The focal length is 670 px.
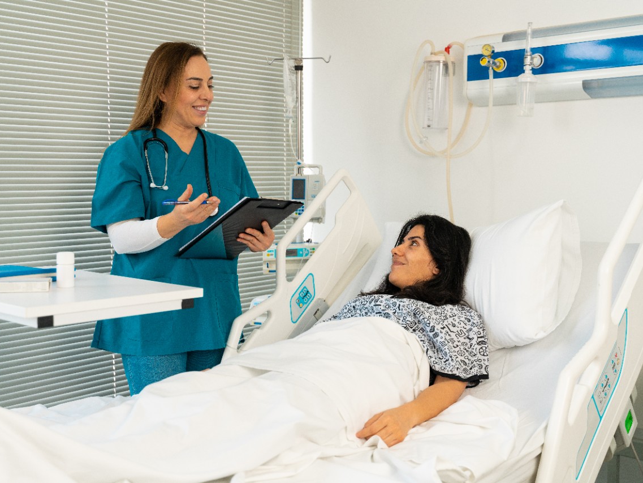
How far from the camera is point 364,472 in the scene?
4.37ft

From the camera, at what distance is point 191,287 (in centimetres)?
163

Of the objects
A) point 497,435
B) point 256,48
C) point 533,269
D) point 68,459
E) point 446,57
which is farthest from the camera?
point 256,48

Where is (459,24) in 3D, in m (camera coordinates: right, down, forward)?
(0.58, -0.91, 2.82)

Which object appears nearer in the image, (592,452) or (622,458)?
(592,452)

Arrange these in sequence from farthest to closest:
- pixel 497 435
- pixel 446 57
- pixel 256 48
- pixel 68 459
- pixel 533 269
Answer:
pixel 256 48
pixel 446 57
pixel 533 269
pixel 497 435
pixel 68 459

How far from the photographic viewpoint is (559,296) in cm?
202

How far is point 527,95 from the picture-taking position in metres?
2.47

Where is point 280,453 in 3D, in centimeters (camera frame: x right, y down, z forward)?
(-8, 42, 134)

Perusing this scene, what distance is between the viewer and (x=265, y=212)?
2003mm

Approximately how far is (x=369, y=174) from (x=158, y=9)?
1195 millimetres

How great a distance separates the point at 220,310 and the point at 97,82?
1114 millimetres

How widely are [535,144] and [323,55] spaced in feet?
4.25

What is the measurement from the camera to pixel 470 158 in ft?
9.22

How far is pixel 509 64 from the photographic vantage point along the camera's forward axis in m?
2.59

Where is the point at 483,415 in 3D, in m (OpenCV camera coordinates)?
(0.39, 0.42, 1.62)

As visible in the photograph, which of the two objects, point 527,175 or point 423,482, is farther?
point 527,175

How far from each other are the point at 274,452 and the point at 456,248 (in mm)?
1020

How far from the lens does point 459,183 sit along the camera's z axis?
2.85 meters

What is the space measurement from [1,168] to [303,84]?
1.61m

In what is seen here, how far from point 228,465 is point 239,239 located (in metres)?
0.99

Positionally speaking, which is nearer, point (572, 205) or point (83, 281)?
point (83, 281)

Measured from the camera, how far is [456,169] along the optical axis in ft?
9.39
